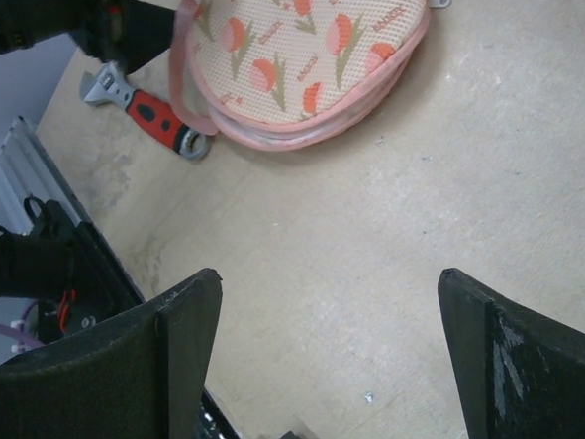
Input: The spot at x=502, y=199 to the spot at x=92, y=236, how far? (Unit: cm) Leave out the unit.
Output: 40.8
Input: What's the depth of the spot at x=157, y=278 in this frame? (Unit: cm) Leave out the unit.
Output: 40.1
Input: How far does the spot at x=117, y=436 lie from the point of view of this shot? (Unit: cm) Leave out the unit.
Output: 8.2
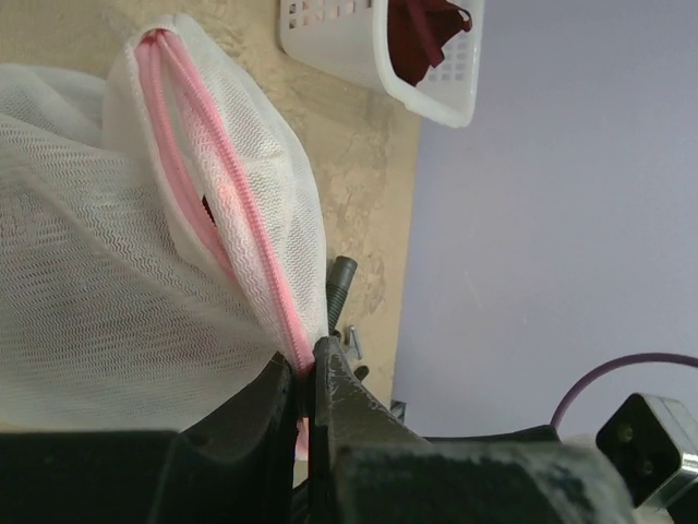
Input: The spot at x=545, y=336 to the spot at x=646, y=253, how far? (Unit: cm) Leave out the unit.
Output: 16.0
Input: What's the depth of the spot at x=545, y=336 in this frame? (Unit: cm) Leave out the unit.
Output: 63.8
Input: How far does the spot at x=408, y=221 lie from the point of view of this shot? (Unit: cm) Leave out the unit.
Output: 67.5
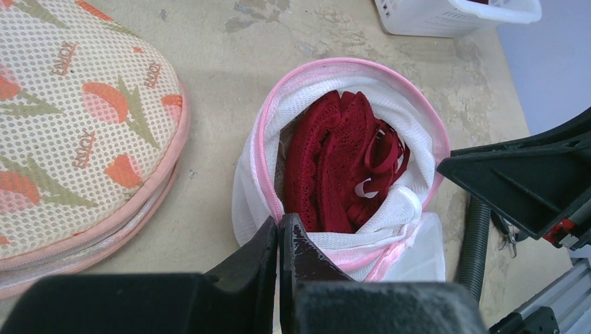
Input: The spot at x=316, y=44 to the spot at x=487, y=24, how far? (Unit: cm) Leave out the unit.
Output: 26.2
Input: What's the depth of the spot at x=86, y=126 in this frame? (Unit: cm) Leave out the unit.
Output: 17.4
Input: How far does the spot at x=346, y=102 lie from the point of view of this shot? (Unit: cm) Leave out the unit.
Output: 19.8
